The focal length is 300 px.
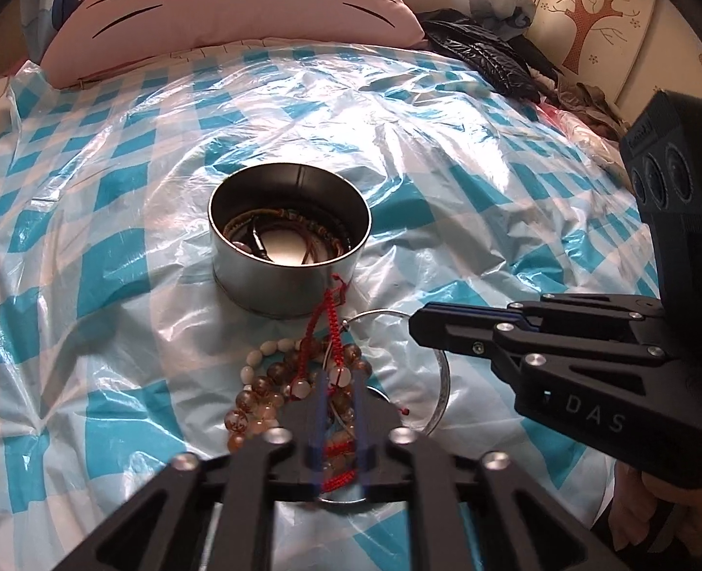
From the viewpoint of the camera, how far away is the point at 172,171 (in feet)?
0.680

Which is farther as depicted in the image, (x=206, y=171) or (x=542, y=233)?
(x=542, y=233)

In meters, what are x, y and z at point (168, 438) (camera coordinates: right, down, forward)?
(-0.090, 0.074, 0.113)

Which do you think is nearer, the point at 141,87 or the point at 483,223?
the point at 483,223

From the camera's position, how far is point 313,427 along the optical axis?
0.258 ft

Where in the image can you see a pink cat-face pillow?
[223, 18]

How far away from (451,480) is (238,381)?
12.0 cm

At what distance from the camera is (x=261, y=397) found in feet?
0.449

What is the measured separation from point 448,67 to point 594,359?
0.873 metres

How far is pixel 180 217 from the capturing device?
0.190 m

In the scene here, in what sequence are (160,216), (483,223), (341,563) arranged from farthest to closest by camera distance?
(483,223), (160,216), (341,563)

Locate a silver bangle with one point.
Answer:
(444,384)

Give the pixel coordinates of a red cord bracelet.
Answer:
(324, 321)

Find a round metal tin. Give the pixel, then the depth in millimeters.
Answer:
(286,291), 156 millimeters

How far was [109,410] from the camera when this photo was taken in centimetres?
10.9

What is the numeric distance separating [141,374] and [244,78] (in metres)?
0.519

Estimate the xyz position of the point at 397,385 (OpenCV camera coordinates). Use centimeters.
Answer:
(2.6, 5.4, 15.6)

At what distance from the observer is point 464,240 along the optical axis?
23.8cm

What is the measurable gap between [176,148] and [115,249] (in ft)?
0.466

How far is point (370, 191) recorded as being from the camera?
0.812 feet

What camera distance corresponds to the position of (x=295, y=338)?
0.169 m
